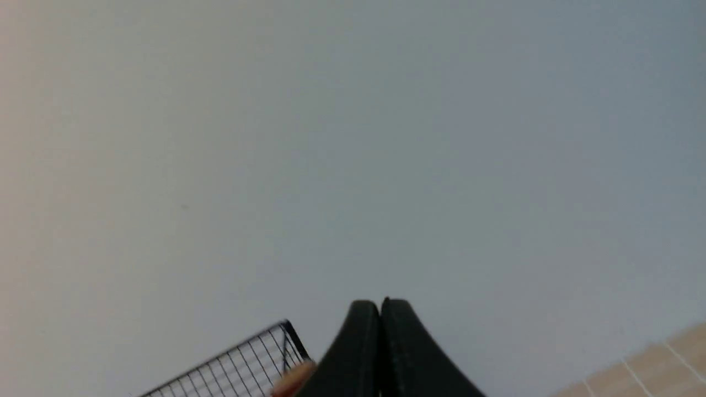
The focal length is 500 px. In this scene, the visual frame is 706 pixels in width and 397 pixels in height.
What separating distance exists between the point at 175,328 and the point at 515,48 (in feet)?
1.70

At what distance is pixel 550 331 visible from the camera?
0.334 feet

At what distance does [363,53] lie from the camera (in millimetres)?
546

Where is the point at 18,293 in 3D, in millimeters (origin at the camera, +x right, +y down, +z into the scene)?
(-411, 111, 615)

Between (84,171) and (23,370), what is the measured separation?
278mm

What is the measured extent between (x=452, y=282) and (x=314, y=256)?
0.17 m

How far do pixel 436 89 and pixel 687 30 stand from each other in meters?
0.28

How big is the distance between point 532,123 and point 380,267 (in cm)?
24.0

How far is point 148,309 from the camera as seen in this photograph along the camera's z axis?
24.31 inches

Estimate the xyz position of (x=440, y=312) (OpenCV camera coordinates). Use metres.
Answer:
(0.107, 0.135, 0.611)

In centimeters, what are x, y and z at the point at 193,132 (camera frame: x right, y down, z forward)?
(-17.9, -7.9, 56.4)

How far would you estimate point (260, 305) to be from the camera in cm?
61.2

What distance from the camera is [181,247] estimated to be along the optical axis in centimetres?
59.9

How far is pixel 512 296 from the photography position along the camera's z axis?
23.84 inches

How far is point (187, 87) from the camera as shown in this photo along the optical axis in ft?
1.81

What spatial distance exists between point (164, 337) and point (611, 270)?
549 mm

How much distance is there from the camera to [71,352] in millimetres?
630

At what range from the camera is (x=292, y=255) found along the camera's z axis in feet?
1.96
